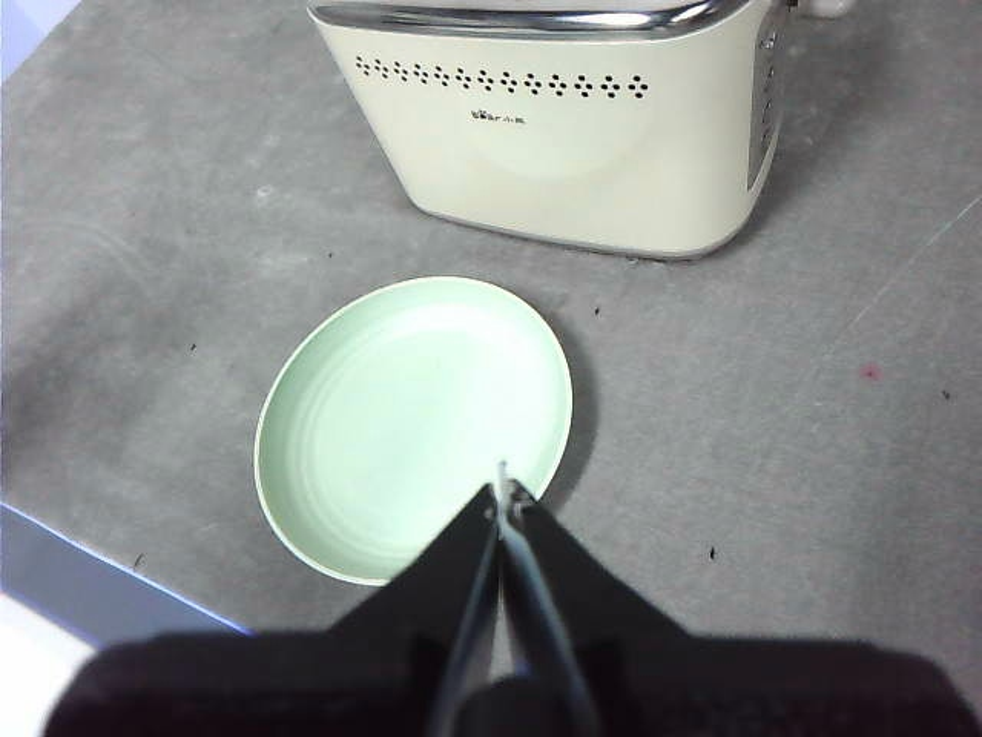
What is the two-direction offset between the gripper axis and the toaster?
right 6 cm / up 6 cm
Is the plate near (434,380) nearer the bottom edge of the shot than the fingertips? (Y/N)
N
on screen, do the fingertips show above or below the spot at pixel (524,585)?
above
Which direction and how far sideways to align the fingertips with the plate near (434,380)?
left 4 cm
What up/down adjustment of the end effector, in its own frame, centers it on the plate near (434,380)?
down 9 cm
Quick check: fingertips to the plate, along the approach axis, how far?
roughly 29 cm
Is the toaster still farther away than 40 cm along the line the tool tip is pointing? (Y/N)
N
